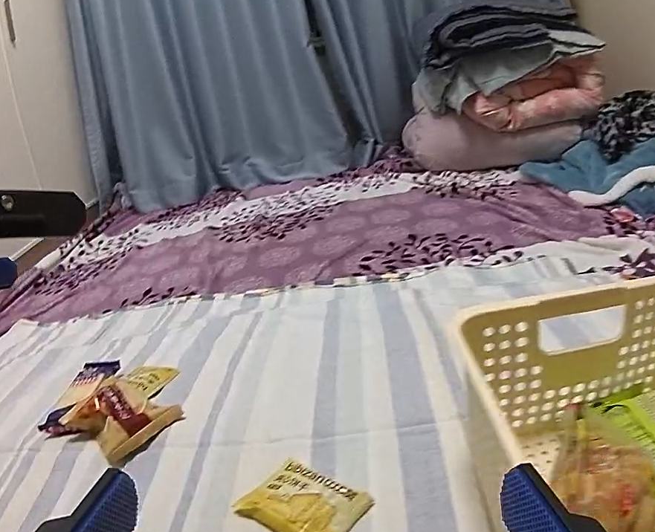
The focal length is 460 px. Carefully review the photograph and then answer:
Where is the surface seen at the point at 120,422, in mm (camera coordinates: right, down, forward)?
(-178, 128, 345)

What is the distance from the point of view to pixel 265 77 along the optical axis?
4.896ft

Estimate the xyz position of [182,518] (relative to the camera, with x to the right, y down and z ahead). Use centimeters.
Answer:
(-10.2, 17.2, 27.0)

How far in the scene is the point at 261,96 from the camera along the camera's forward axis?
1.53 metres

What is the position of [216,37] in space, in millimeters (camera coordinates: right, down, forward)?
(-381, -828, 1455)

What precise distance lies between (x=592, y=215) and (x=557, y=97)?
464mm

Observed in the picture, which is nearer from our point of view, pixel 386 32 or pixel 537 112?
pixel 537 112

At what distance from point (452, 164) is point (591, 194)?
1.518 feet

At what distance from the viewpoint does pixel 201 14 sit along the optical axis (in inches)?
55.45

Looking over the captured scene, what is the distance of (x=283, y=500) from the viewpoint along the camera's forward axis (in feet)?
0.86

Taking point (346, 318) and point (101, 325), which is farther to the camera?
point (101, 325)

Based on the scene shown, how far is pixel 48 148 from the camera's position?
1.32 metres

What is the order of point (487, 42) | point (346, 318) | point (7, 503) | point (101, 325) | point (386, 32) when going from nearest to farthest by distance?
point (7, 503)
point (346, 318)
point (101, 325)
point (487, 42)
point (386, 32)

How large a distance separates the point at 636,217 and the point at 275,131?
1.18 metres

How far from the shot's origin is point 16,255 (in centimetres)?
113.6

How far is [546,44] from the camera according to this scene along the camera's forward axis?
1.11 m

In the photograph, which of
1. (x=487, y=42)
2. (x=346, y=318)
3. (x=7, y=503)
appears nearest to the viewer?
(x=7, y=503)

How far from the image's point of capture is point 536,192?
1.11 meters

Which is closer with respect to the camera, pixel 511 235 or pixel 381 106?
pixel 511 235

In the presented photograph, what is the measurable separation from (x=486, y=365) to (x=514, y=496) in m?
0.18

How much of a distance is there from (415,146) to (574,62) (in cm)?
59.9

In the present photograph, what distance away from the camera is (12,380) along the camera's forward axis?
547 millimetres

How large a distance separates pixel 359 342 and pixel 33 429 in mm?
371
